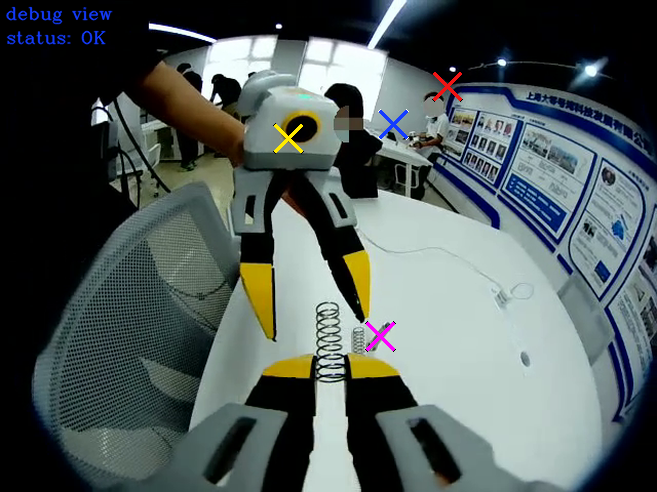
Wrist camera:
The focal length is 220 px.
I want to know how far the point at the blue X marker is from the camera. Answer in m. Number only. 3.81
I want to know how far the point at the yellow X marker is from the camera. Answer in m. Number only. 0.14
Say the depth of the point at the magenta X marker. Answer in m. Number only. 0.26
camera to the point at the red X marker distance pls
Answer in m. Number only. 3.11
